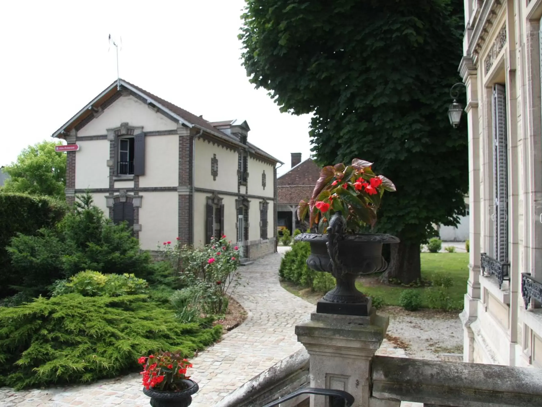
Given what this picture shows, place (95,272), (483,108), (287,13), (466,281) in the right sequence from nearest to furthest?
(483,108) < (95,272) < (287,13) < (466,281)

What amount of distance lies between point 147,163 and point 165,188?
132 cm

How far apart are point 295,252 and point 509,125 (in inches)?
472

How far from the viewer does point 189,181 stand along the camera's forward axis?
1734cm

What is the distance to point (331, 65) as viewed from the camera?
11.5 meters

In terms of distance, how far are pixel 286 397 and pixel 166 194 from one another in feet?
51.4

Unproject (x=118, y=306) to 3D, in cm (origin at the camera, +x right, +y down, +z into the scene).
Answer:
(-280, 188, 821)

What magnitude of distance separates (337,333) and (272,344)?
233 inches

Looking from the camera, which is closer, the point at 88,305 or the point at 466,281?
the point at 88,305

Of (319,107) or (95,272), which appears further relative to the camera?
(319,107)

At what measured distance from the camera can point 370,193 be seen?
9.19ft

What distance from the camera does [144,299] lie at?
9261 millimetres

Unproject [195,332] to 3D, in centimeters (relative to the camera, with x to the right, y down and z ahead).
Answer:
(-141, 239, 834)

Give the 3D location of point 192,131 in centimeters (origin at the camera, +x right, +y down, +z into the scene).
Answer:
(-305, -279, 1742)

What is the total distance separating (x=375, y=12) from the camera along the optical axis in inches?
447

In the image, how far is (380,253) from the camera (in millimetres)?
2843

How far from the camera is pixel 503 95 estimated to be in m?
5.36

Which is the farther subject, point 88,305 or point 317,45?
point 317,45

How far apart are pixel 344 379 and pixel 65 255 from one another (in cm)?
878

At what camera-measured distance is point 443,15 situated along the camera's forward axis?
1165 cm

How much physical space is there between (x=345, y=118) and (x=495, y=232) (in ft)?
22.9

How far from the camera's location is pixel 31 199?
44.9ft

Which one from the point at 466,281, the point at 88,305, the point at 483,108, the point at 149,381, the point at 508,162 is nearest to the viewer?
the point at 149,381
